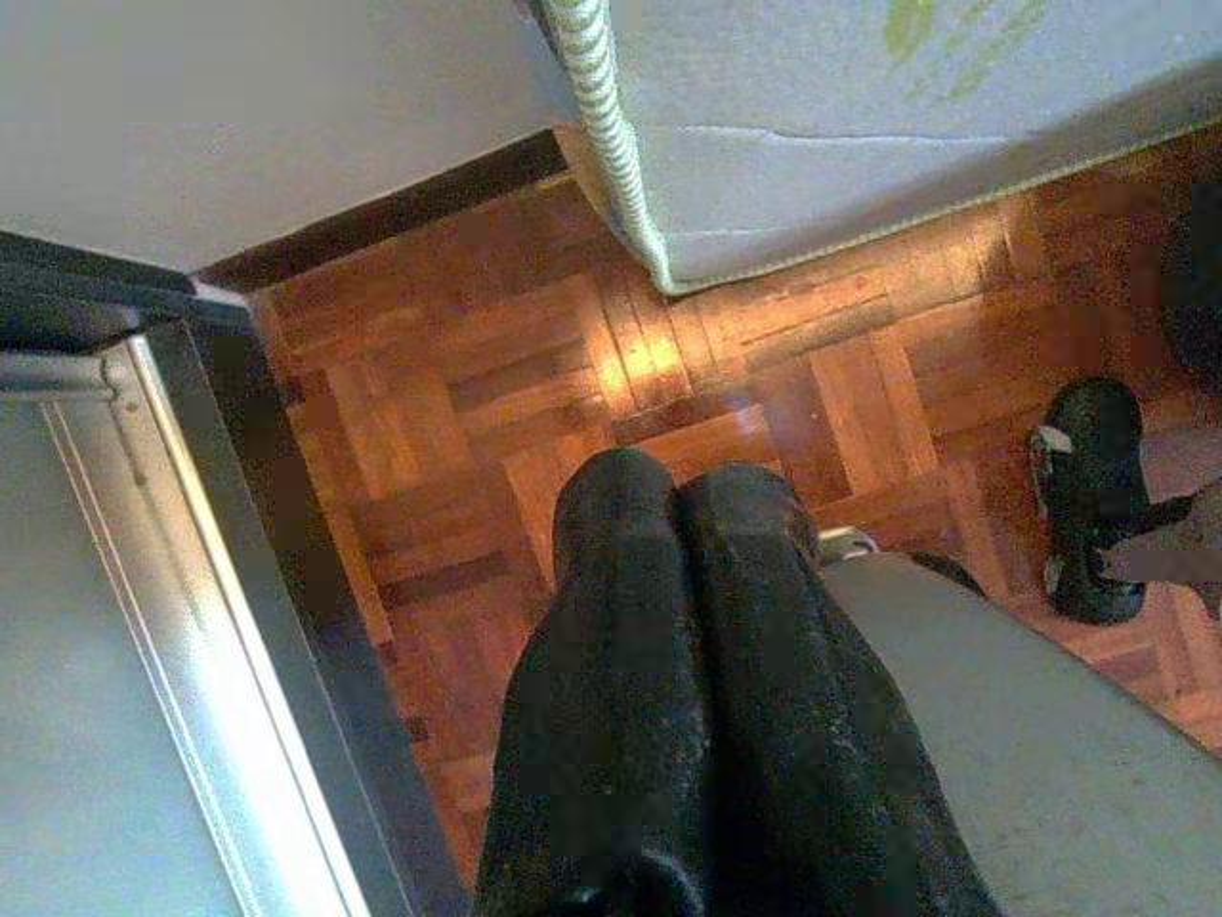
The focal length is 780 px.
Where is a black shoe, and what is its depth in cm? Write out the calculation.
Pixel: (1089, 440)
Edges: (1080, 381), (1103, 623)
Span in pixels = √((1103 − 1080)² + (623 − 381)²) = 243 px
True span ≈ 19.7 cm
Distance from the camera = focal length × true span / span in pixels = 780 × 19.7 / 243 = 63.2 cm
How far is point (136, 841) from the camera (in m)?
0.516
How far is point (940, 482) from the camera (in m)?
0.647
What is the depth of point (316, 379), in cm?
69.5
